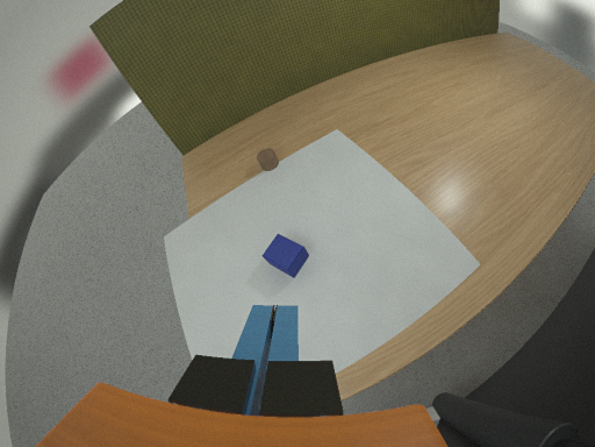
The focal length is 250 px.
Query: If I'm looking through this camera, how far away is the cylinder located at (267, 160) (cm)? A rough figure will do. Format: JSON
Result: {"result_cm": 48}
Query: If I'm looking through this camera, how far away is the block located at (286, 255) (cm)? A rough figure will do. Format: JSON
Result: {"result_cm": 35}
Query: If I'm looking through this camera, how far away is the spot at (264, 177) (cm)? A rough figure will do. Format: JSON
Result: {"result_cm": 50}
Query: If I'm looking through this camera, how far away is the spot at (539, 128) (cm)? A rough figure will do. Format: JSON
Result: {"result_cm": 37}
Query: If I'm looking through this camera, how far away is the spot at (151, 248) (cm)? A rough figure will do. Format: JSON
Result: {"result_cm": 143}
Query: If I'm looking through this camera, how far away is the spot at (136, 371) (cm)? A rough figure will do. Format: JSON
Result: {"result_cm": 100}
